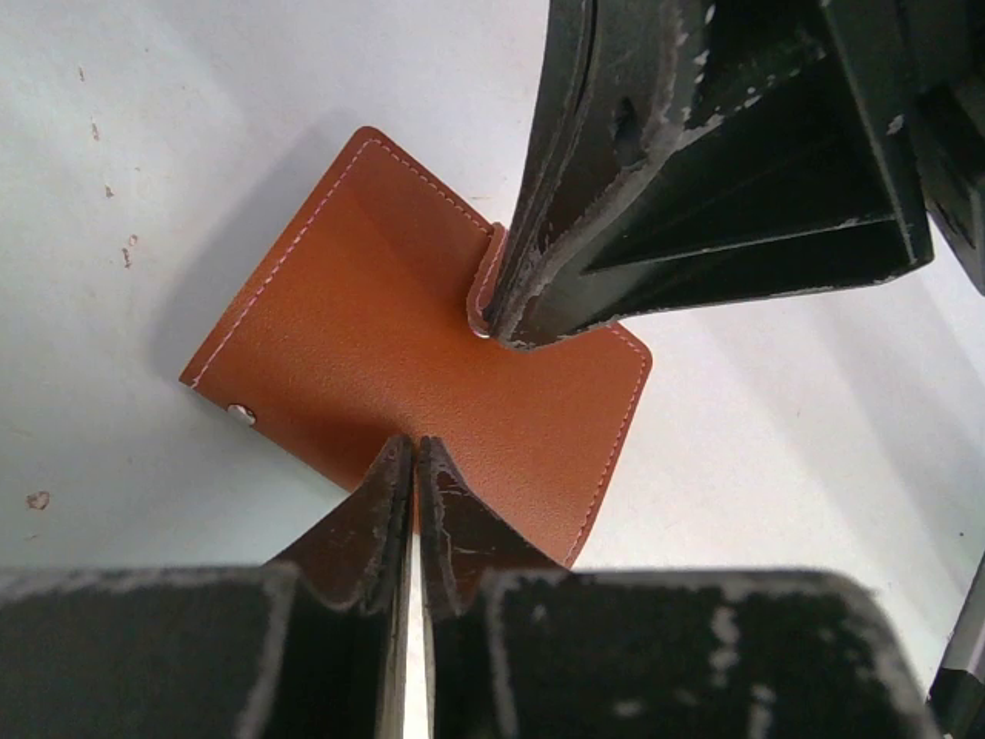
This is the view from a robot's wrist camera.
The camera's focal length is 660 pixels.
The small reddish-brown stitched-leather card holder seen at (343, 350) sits 28 mm from the gripper's fingertips.
